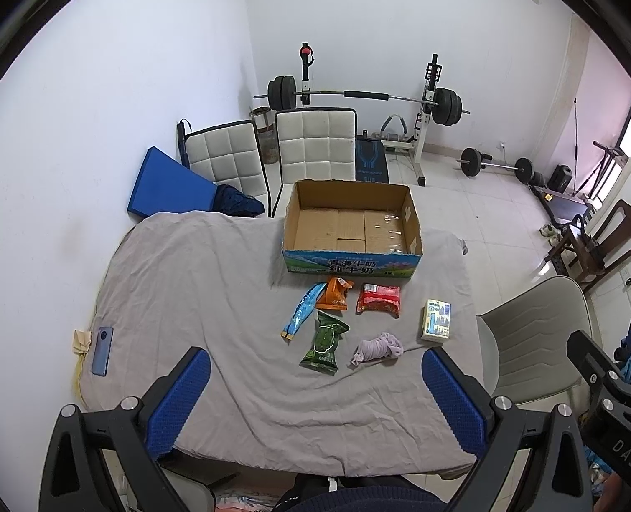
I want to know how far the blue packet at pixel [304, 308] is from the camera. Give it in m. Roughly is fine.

0.60 meters

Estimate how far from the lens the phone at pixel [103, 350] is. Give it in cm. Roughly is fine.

53 centimeters

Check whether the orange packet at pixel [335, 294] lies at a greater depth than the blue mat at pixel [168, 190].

no

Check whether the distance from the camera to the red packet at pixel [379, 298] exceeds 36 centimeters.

yes

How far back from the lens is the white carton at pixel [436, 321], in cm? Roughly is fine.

55 centimeters

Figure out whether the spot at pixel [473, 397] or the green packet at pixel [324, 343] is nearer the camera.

the spot at pixel [473, 397]

